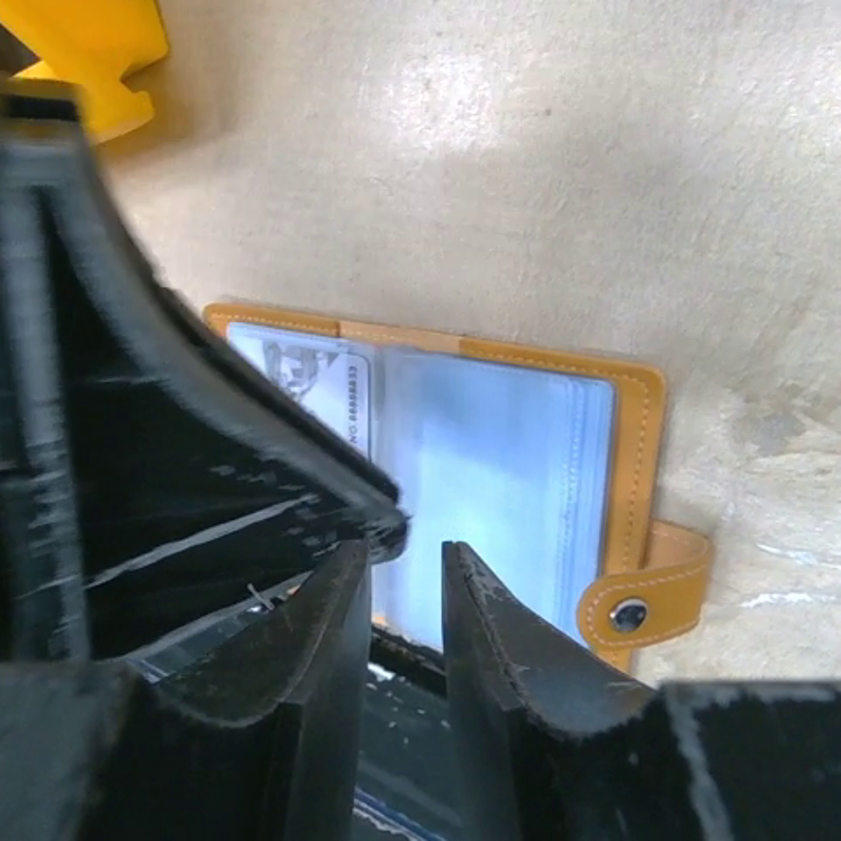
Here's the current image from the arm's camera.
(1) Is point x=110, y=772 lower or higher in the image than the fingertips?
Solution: lower
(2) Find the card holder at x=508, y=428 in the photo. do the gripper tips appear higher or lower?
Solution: lower
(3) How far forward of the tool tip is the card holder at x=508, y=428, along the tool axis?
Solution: roughly 2.4 in
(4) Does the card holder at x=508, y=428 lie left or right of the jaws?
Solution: right
